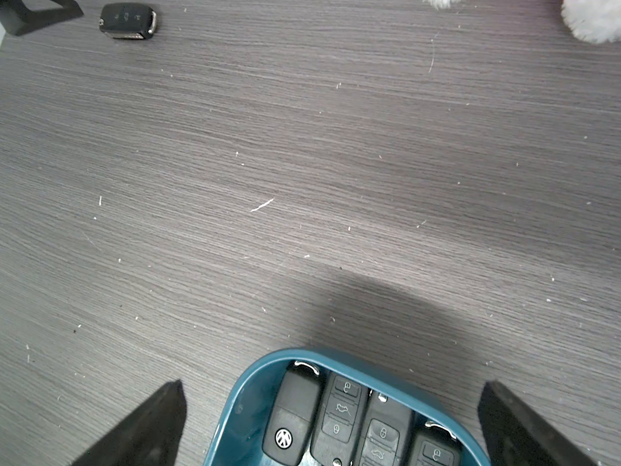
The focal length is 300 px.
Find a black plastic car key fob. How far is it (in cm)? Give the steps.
Position in the image: (343, 400)
Edges: (316, 417), (360, 428)
Apparent span = sqrt((360 - 316)^2 + (428 - 417)^2) = 45 px
Physical span ≈ 3.1 cm
Distance = focal length * physical span / apparent span = 300 * 3.1 / 45 = 20.7 cm
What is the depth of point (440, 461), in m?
0.194
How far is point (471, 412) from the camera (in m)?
0.217
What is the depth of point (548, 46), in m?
0.240
